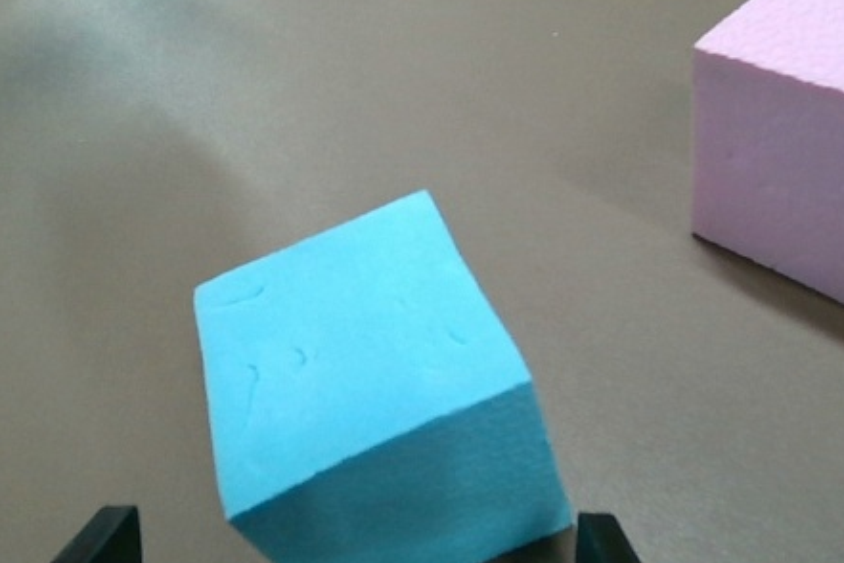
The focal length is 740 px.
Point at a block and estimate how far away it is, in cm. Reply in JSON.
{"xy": [385, 460], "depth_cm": 13.5}
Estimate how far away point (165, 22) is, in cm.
45.2
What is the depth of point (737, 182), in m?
0.201
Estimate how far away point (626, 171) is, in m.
0.256
